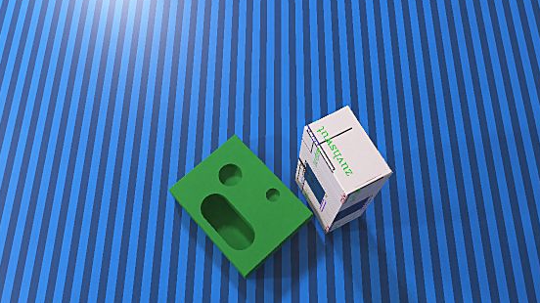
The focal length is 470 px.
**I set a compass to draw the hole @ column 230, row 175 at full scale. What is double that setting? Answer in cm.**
2.3

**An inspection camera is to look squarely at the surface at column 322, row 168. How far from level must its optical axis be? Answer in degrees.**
0

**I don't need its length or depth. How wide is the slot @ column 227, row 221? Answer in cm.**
2.8

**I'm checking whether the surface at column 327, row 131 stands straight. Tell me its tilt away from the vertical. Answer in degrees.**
90

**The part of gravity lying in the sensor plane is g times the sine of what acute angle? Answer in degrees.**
22

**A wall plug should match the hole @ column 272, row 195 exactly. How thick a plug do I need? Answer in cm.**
1.3

